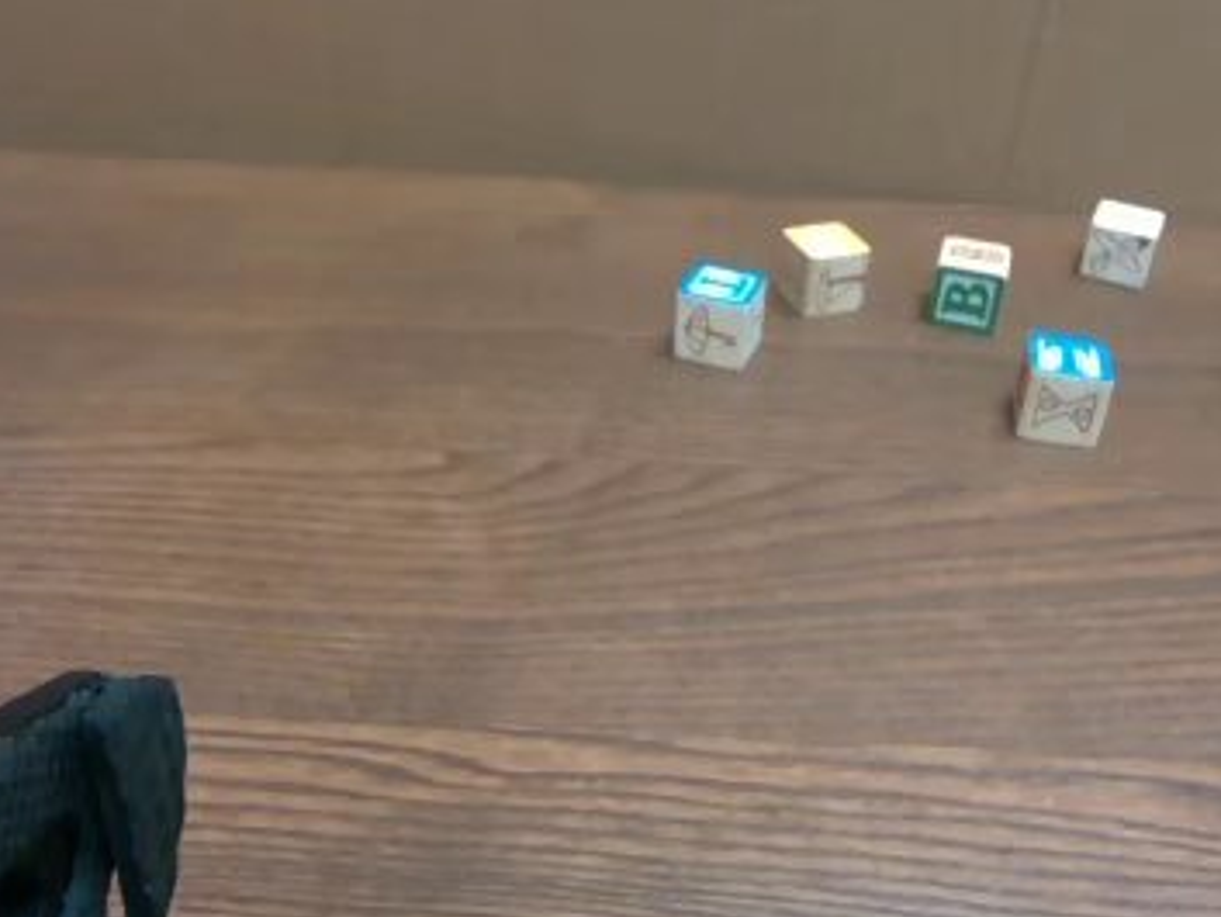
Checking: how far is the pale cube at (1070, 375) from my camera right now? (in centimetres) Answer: 40.8
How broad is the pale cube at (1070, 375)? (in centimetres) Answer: 3.2
